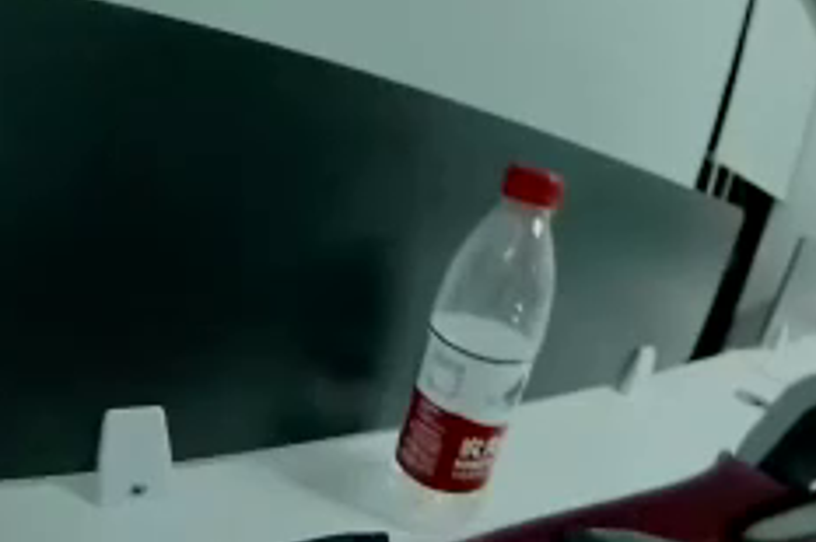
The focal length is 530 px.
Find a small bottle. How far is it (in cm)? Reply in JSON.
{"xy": [492, 305], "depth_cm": 26.7}
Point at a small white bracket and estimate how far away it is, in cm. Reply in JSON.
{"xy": [134, 435], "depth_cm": 24.6}
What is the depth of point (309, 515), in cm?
27.0
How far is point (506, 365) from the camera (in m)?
0.27
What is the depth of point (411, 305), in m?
0.34
